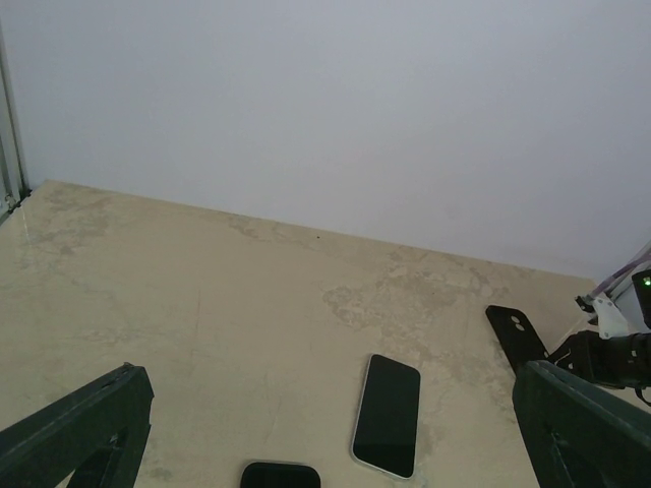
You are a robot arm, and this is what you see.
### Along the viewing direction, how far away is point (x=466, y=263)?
79.0 centimeters

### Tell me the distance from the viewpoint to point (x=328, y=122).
61.0 centimeters

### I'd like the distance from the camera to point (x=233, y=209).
69.2 centimeters

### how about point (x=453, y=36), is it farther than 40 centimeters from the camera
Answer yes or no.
Yes

